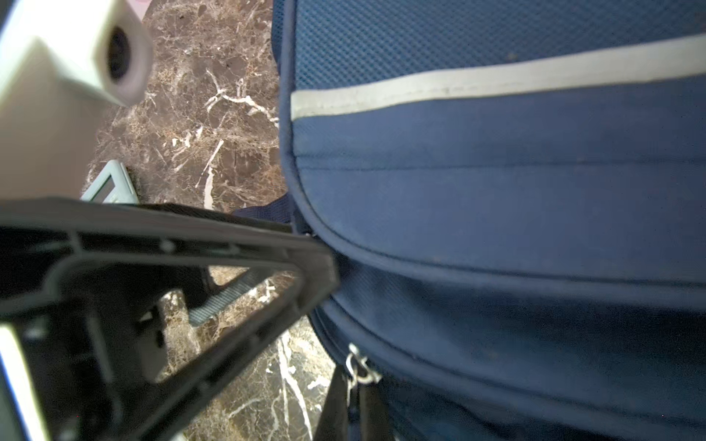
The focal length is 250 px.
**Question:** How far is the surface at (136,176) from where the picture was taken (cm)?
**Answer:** Approximately 30.8 centimeters.

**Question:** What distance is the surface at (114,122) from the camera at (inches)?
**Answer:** Looks like 13.8 inches.

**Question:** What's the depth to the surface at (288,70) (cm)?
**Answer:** Around 8.0 centimeters.

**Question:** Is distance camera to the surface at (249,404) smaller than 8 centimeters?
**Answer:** nope

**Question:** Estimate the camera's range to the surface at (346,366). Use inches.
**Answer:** It's about 3.6 inches away.

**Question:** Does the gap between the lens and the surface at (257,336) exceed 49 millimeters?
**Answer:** yep

